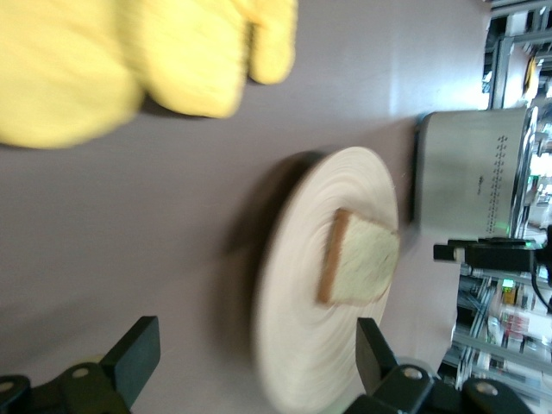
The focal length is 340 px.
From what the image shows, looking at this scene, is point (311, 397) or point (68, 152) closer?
point (68, 152)

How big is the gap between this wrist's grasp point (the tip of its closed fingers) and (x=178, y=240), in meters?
0.111

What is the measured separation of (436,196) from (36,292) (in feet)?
2.065

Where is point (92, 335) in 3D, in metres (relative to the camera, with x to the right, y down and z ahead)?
(-0.115, 0.077, 0.205)

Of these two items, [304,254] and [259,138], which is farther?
[304,254]

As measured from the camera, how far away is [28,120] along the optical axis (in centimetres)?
15.3

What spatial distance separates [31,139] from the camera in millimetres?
156

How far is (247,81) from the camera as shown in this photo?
27.9cm

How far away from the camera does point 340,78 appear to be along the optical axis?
1.298 ft

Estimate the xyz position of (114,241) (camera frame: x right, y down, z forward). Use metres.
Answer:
(-0.103, 0.020, 0.208)

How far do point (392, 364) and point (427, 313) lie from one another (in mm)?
916

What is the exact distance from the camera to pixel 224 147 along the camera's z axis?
0.270 metres

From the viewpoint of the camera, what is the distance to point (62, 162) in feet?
0.591

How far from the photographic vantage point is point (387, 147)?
0.537 metres

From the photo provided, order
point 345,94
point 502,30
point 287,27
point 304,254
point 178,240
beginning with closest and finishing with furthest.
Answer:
point 178,240
point 287,27
point 304,254
point 345,94
point 502,30

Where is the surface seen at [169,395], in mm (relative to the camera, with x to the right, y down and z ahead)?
(-85, 143, 257)

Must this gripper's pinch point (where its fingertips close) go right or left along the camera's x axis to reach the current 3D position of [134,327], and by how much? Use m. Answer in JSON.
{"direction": "left", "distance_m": 0.049}

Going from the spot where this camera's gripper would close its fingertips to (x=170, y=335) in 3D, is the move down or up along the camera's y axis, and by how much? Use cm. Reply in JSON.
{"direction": "down", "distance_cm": 3.1}

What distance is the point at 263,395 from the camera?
1.165 feet

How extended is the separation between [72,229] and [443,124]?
609mm

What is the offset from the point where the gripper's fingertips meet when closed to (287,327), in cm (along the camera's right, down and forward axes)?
(1.9, 5.7, 17.6)

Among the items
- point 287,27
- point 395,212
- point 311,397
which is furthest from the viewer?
point 395,212

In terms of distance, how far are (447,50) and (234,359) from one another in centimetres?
77.5

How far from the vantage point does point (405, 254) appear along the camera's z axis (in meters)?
0.691

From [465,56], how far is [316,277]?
82.7cm

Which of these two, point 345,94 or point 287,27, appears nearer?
point 287,27

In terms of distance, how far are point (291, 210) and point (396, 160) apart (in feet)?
1.119
